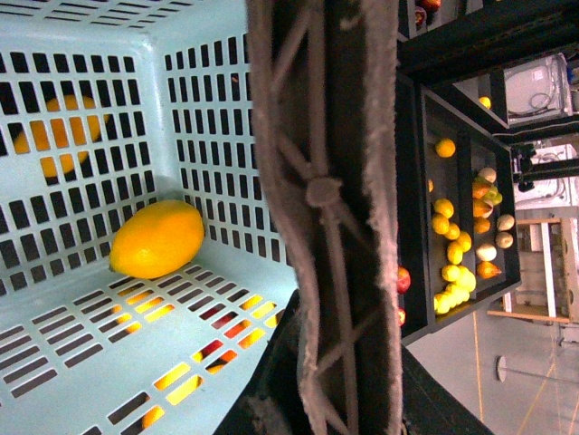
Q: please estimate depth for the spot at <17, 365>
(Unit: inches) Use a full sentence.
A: From the viewpoint of this photo, the spot at <17, 365> is 9.3 in away.
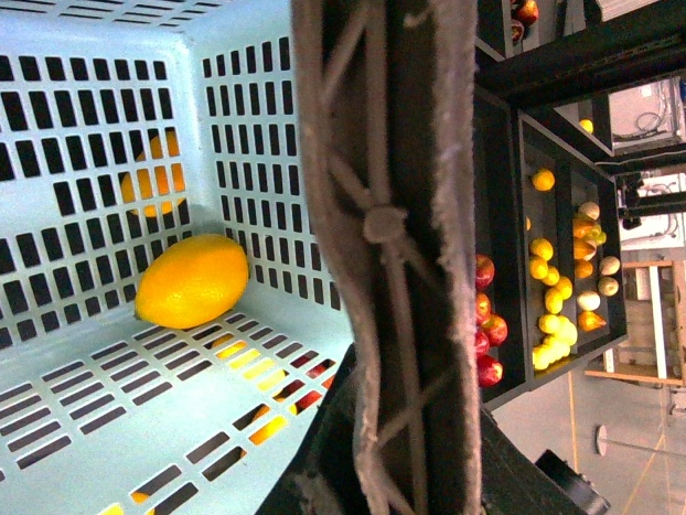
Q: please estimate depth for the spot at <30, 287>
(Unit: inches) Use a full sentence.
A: From the viewpoint of this photo, the spot at <30, 287> is 10.8 in away.
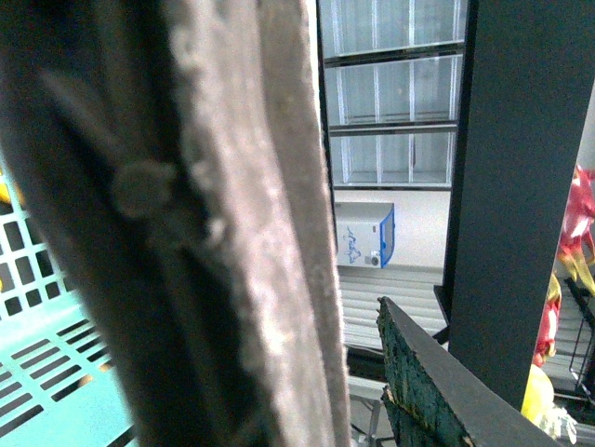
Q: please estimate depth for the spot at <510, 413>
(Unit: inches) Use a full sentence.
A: From the viewpoint of this photo, the spot at <510, 413> is 2.5 in away.
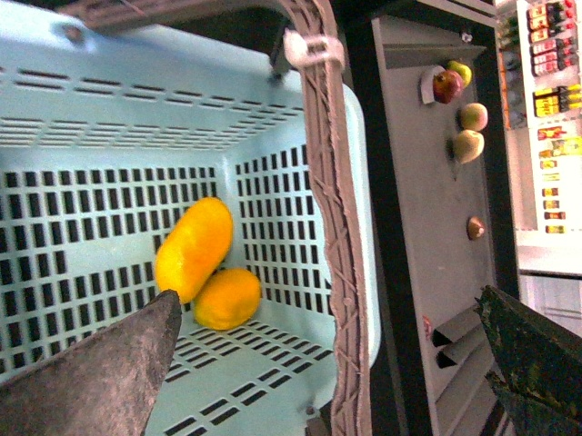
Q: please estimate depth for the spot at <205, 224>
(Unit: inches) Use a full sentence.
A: From the viewpoint of this photo, the spot at <205, 224> is 15.5 in away.
